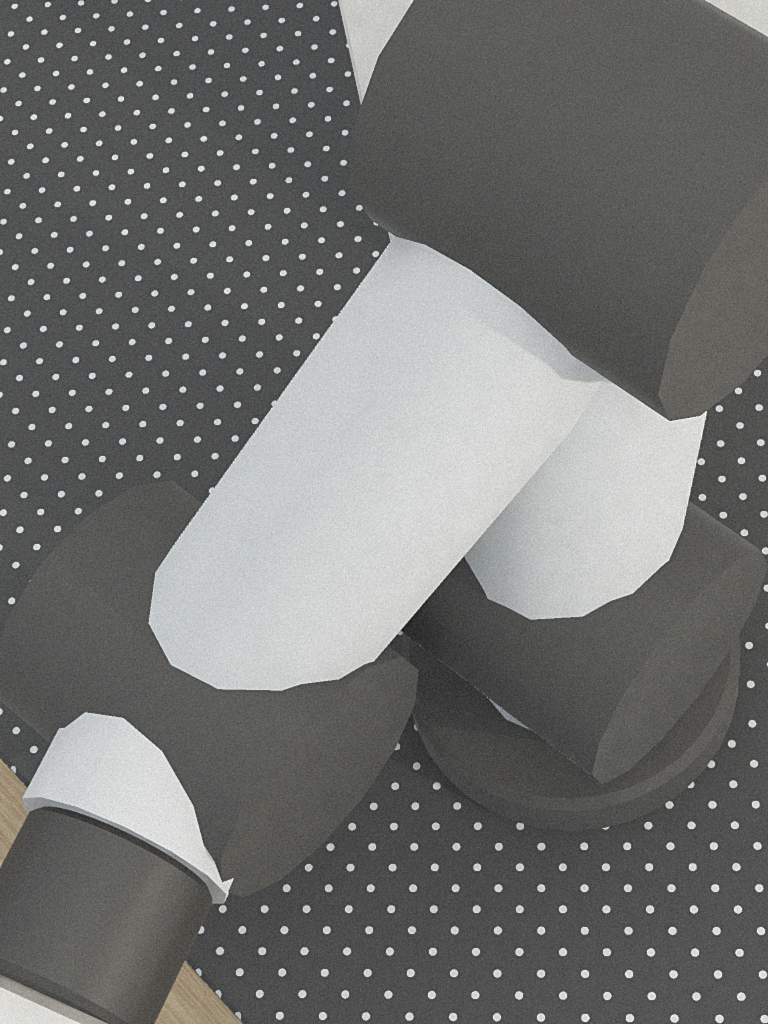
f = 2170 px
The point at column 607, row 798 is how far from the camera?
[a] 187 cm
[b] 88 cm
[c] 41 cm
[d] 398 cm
[b]
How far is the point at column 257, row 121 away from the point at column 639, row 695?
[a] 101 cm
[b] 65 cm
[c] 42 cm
[c]
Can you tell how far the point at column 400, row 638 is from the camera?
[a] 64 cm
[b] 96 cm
[b]
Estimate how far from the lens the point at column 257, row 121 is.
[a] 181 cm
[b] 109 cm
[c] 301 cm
[b]
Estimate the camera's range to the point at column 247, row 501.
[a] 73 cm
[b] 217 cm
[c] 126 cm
[a]
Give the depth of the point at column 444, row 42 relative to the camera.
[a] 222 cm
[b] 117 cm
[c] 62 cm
[c]
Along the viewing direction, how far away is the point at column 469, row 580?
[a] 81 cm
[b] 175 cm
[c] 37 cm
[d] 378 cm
[a]
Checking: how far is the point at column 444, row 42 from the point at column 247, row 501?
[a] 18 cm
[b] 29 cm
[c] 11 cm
[a]
